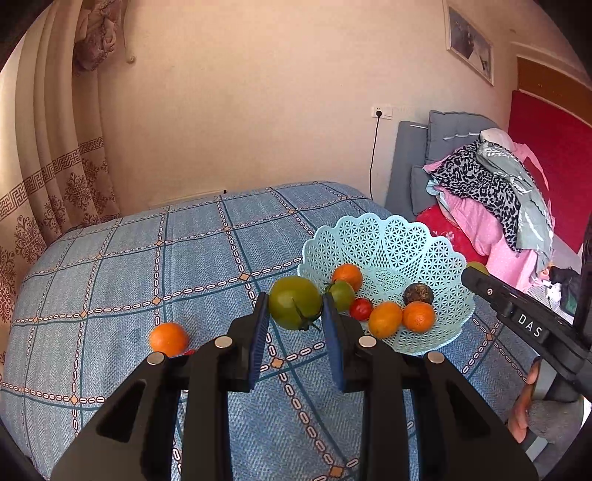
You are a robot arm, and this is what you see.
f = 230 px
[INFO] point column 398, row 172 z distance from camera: 1.428 meters.
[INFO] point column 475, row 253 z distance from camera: 0.987 meters.
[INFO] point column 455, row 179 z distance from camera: 1.135 meters.
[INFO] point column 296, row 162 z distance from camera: 1.214 meters.
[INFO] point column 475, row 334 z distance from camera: 0.213 meters.
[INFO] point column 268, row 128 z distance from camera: 1.051 meters.
